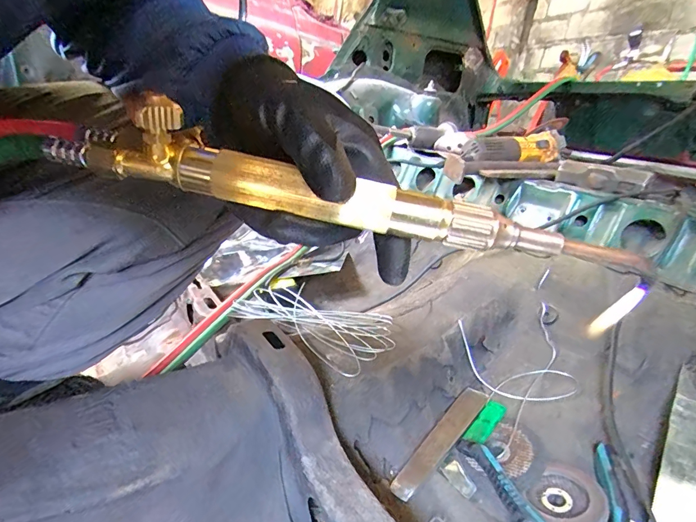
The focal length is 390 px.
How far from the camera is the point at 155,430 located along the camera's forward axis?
1.110 feet

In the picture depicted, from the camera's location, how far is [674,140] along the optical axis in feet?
3.803

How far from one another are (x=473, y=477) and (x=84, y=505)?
1.186 ft

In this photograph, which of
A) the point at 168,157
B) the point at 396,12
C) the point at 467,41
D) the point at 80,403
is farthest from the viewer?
the point at 467,41

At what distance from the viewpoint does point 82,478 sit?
0.973 feet

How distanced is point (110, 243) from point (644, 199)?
2.206ft

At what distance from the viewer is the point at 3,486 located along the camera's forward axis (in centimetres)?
27.7

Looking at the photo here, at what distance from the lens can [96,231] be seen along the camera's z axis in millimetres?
315

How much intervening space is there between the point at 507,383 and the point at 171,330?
1.864 feet

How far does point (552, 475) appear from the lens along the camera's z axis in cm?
41.4

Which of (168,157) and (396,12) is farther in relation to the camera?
(396,12)

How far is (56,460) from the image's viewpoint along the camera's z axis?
0.988 feet

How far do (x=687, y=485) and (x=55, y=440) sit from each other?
0.571m

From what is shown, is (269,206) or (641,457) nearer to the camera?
(269,206)

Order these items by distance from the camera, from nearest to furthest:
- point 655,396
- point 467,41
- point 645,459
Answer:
point 645,459
point 655,396
point 467,41

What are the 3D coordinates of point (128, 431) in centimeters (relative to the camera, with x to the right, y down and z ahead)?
(-18.8, 14.6, 33.3)

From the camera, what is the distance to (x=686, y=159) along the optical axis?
1101 mm

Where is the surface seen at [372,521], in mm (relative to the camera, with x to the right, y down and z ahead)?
(20, 215, 320)

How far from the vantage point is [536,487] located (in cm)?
40.5

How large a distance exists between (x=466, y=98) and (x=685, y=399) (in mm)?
1339

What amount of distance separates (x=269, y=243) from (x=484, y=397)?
0.580 metres

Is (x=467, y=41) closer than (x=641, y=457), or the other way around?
(x=641, y=457)

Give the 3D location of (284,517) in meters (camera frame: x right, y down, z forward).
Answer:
(-0.060, 0.242, 0.366)
